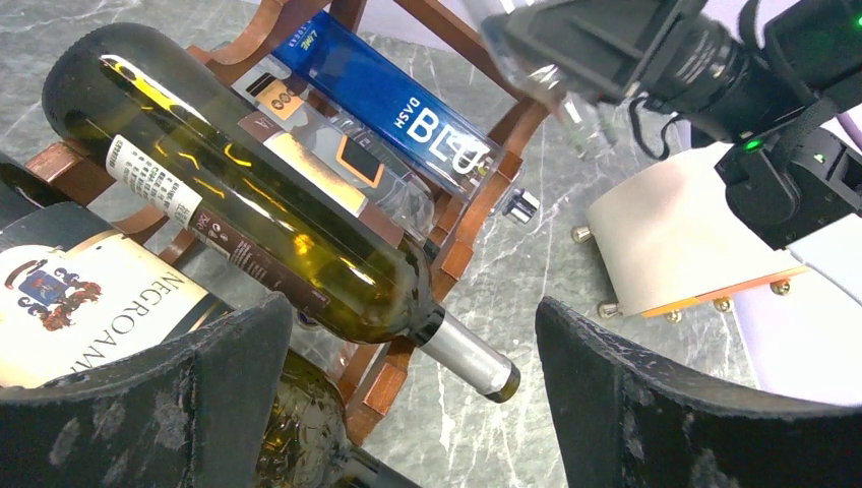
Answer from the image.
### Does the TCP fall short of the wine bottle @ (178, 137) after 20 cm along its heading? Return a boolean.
False

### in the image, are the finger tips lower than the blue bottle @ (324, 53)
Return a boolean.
True.

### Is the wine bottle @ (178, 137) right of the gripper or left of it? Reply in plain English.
Relative to the gripper, the wine bottle @ (178, 137) is on the left.

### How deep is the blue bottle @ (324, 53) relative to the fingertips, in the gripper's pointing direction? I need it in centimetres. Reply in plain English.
Moving straight along its axis, the tool tip reaches the level of the blue bottle @ (324, 53) after 29.6 cm.

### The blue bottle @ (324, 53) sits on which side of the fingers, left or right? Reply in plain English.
The blue bottle @ (324, 53) is positioned to the gripper's left.

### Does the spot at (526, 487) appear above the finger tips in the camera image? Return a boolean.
False.

